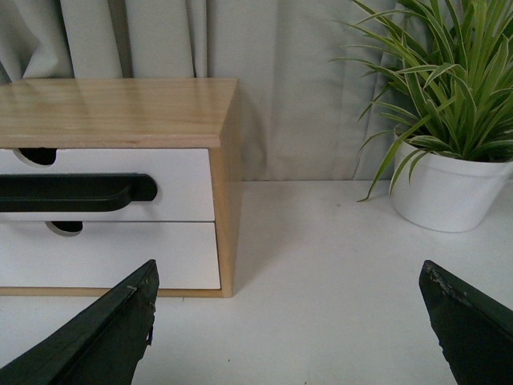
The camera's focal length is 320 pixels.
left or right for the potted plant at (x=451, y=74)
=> right
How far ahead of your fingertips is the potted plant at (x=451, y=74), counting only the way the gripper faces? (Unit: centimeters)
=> 27.0 centimeters
